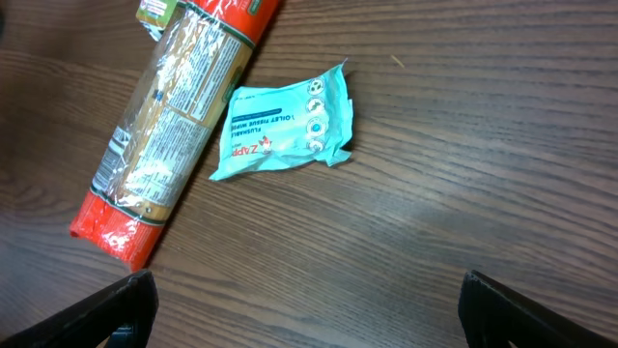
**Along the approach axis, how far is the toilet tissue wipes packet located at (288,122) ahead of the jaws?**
0.152 metres from the fingertips.

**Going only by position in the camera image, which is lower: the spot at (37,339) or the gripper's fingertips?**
The spot at (37,339) is lower in the camera image.

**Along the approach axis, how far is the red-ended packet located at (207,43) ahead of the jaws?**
0.204 metres from the fingertips.

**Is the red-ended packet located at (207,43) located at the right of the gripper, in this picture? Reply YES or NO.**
NO

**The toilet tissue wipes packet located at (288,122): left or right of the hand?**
Easy: left.

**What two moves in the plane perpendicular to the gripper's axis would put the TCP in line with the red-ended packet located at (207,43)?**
Move 0.082 metres left and 0.061 metres up.

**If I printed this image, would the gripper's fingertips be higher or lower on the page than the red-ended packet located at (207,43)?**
The gripper's fingertips are lower in the image.

